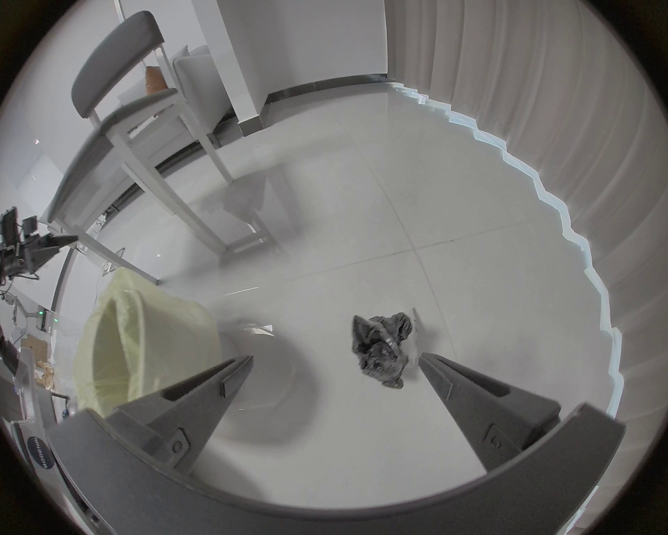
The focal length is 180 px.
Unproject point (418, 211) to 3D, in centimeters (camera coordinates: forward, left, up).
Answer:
(44.9, -22.8, 15.2)

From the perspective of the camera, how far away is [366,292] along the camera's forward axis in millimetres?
372

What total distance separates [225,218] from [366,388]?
0.64 metres

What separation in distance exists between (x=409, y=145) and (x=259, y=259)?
2.323 feet

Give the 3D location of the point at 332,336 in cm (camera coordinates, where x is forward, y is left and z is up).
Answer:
(34.1, 0.2, -13.5)

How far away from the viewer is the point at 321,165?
603mm

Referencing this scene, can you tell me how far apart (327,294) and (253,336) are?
0.19m

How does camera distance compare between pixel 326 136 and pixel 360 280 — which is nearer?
pixel 360 280

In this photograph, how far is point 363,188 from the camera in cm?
51.4

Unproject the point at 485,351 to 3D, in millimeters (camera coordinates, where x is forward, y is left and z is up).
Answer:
(276, -306, -169)

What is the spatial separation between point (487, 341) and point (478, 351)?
3.3 centimetres

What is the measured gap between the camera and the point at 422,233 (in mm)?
416

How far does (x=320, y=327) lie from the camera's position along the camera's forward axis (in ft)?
1.16

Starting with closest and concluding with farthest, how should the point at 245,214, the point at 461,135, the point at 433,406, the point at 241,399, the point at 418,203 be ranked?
the point at 433,406 < the point at 241,399 < the point at 418,203 < the point at 245,214 < the point at 461,135

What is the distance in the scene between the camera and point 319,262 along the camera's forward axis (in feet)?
1.38

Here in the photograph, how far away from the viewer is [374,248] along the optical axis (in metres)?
0.41

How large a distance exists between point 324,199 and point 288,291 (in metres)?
0.29

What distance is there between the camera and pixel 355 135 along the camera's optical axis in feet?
2.26

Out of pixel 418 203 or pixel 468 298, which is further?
pixel 418 203

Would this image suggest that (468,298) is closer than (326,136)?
Yes

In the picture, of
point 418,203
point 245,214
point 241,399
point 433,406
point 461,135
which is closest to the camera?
point 433,406

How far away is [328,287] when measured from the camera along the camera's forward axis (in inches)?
15.31

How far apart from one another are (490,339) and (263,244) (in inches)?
23.15
